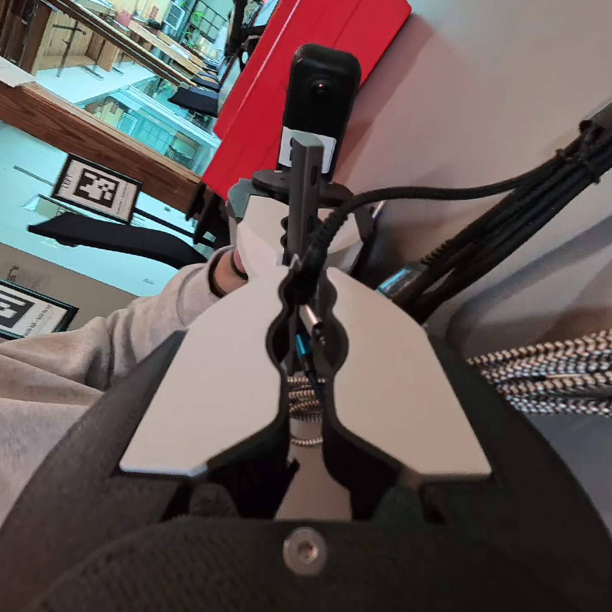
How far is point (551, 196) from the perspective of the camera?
0.14 metres

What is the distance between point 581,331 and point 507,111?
0.14 metres

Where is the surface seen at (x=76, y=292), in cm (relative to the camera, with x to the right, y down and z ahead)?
(-237.6, -15.8, 387.7)

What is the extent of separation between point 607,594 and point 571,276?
12.6cm

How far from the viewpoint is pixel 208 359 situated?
88 millimetres

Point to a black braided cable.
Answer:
(442, 191)

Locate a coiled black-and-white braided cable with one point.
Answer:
[611, 368]

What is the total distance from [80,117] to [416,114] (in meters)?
1.85

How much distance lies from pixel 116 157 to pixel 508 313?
198.3cm

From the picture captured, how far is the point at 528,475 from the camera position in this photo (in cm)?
6.5

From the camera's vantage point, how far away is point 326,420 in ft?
0.25

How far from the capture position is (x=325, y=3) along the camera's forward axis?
1.153ft

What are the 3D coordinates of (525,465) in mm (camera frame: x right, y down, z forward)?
(38, 28, 67)

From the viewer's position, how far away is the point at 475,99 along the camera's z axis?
239 mm

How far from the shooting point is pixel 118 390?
3.14 inches

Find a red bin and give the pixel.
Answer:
(321, 39)

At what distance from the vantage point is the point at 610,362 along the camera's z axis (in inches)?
4.27
